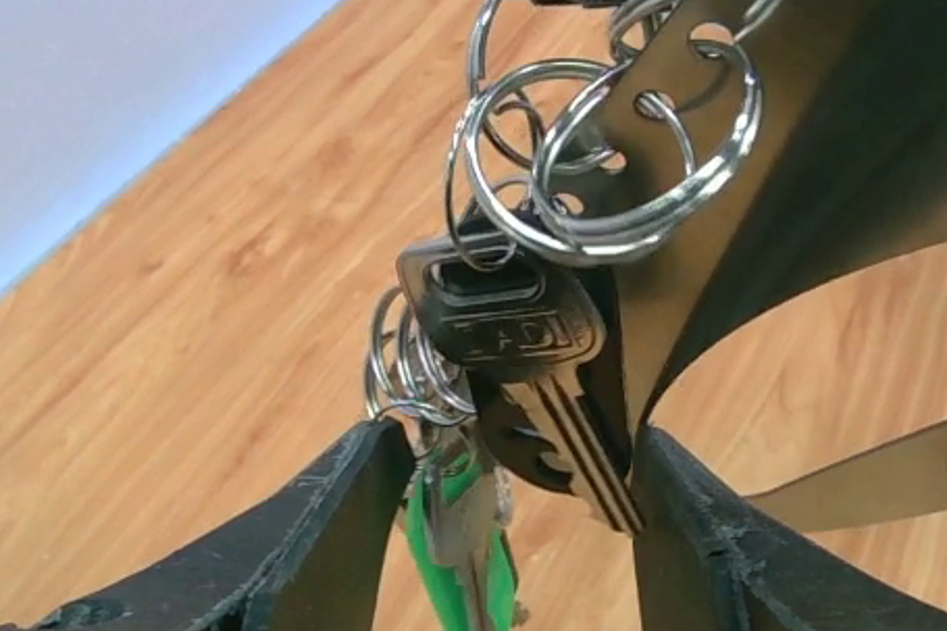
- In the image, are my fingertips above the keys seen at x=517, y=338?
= no
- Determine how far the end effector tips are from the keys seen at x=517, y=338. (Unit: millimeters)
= 30
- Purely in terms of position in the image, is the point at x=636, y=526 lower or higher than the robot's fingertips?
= lower
